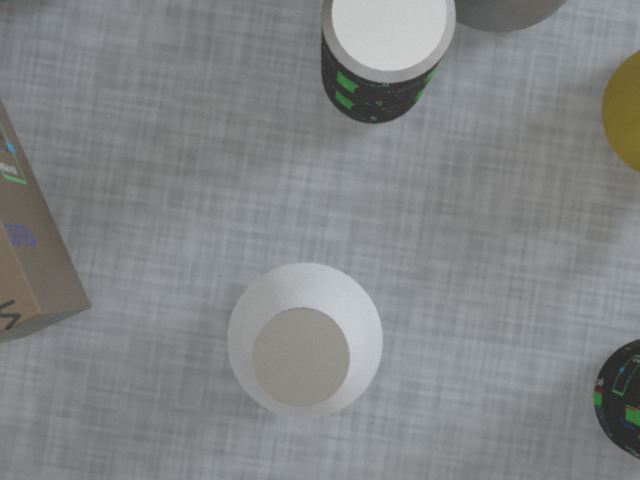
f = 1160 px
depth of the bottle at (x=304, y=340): 35.4 centimeters
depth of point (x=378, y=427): 58.3 centimeters
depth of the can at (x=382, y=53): 45.4 centimeters
